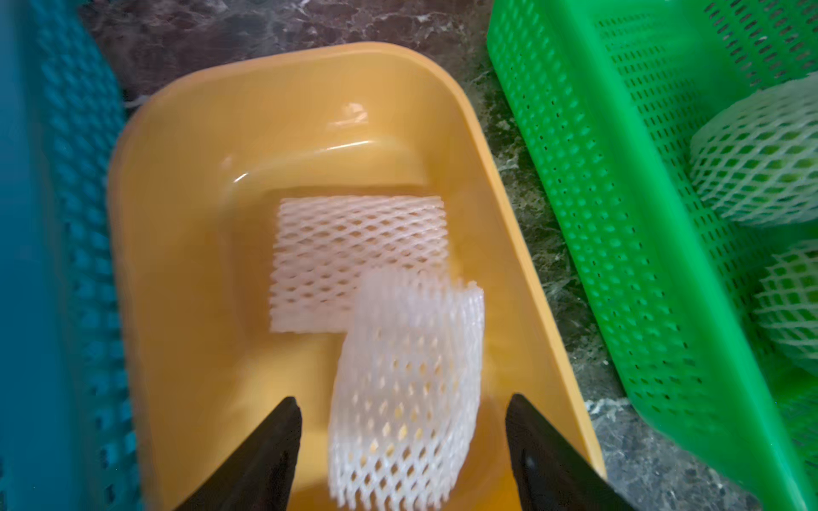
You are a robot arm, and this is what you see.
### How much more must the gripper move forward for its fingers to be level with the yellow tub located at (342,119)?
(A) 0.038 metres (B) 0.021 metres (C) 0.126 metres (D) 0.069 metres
C

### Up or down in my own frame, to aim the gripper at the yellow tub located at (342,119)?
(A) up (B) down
A

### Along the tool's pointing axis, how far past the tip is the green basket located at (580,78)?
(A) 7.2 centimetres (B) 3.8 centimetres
A

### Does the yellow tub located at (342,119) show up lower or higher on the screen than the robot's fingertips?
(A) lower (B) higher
B

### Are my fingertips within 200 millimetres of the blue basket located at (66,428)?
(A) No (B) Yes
B

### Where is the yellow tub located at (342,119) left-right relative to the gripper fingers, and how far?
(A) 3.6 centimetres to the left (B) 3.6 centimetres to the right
A

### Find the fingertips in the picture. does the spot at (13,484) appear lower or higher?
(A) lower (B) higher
A

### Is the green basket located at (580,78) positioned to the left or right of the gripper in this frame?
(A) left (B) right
B

